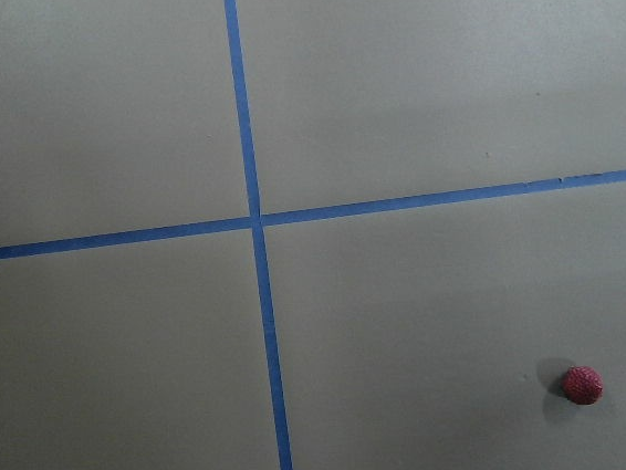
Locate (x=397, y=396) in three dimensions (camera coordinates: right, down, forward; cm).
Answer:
(7.0, 13.4, 42.4)

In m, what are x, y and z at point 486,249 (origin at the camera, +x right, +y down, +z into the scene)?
(0.147, 0.012, 0.439)

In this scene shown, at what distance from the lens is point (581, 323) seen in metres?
0.434

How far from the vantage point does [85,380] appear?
419 mm

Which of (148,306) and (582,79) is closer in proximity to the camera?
(148,306)

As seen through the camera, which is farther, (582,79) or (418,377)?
(582,79)

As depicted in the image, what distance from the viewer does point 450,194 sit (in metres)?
0.443

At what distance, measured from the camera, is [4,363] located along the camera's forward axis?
41.9 cm

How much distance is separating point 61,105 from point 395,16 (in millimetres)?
300

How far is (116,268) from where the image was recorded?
0.429 meters

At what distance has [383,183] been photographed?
442 mm

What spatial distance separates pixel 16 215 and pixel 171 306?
153 mm

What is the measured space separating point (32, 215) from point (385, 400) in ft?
1.094

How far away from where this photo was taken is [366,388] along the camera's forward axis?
0.424 meters

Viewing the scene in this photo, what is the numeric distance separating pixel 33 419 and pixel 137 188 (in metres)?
0.207

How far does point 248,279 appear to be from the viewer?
431mm

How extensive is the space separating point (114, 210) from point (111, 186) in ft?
0.069

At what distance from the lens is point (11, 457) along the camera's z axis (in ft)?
1.350

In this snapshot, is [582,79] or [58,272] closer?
[58,272]

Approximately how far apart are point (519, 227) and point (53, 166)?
400mm

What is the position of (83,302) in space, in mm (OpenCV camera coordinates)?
(-191, 56, 426)
